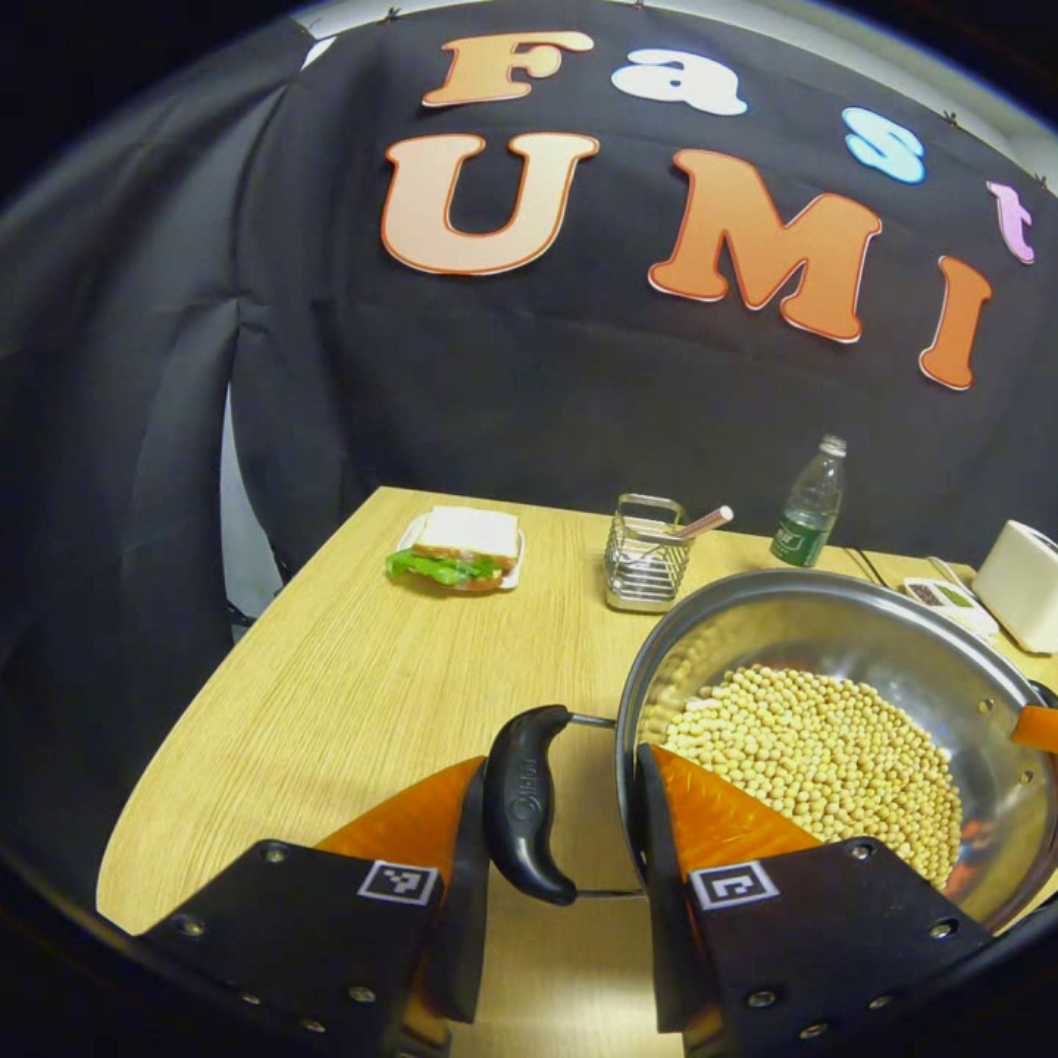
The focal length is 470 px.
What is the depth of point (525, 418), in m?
0.70
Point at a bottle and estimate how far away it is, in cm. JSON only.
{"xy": [808, 516], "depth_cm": 47.6}
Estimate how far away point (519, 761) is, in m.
0.12
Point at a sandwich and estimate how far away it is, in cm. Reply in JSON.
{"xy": [463, 553], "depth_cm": 43.6}
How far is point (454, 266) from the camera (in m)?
0.56
